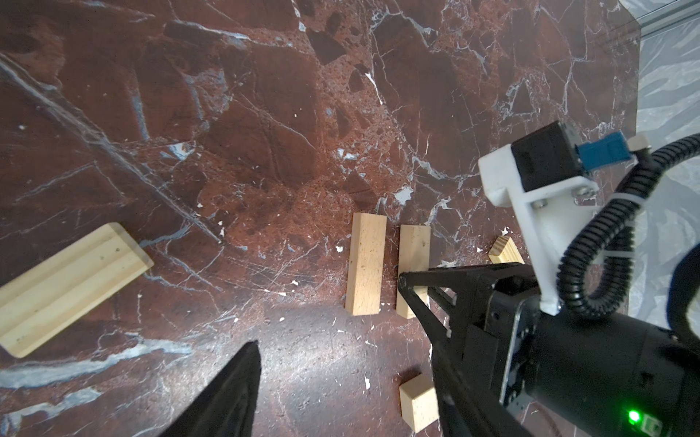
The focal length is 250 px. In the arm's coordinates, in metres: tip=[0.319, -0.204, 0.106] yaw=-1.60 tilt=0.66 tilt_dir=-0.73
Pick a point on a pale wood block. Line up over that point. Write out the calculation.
Pale wood block: pixel (414, 237)
Going straight down, the gripper lands at: (285, 294)
Gap right in the image: about 0.112 m
Gap up in the image: about 0.037 m
Image right, in the arm's axes = (cos(yaw), sin(yaw)) = (cos(-1.60), sin(-1.60)) = (-0.029, -1.000)
Image up, in the arm's axes = (-sin(yaw), cos(yaw)) = (1.000, -0.029)
Move = gap right * image right + gap up * image up = 0.112 * (-0.029, -1.000) + 0.037 * (1.000, -0.029) = (0.034, -0.113) m
Target = tip + move = (0.319, -0.204) + (0.034, -0.113) = (0.353, -0.317) m
Length of the move = sqrt(0.034^2 + (-0.113)^2) = 0.118 m
Lined up before the move (within 0.02 m)? 0.118 >= 0.02, so no
